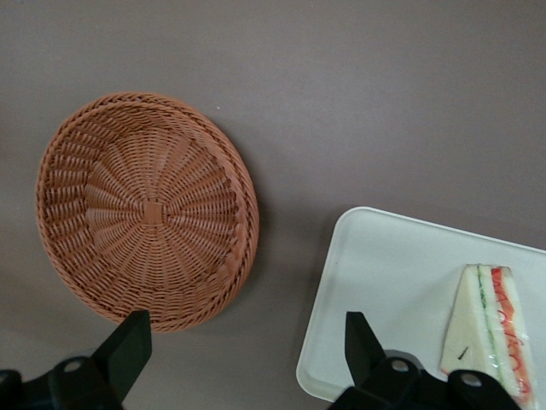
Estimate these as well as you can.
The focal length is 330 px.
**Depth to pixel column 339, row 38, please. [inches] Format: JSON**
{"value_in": 14.9}

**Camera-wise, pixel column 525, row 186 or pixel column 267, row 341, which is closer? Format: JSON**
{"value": "pixel column 525, row 186"}

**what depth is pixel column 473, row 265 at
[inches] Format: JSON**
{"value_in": 15.3}

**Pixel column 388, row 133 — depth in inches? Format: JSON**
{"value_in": 15.2}

